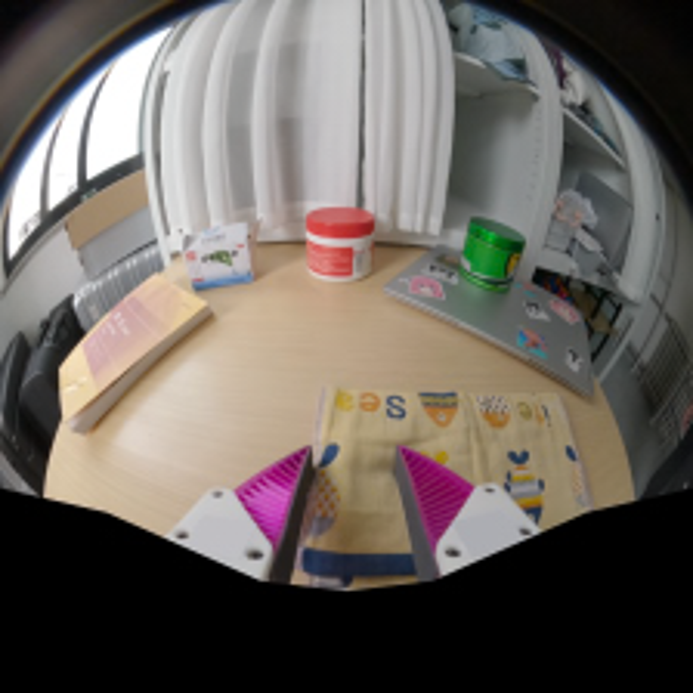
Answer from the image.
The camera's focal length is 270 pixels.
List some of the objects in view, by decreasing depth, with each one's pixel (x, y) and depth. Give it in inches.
- small white box: [558, 236]; 17.7 in
- small white box: [221, 255]; 13.3 in
- red and white jar: [338, 239]; 12.9 in
- green tin can: [490, 255]; 12.6 in
- silver laptop: [530, 323]; 11.8 in
- yellow patterned cloth bag: [524, 443]; 7.3 in

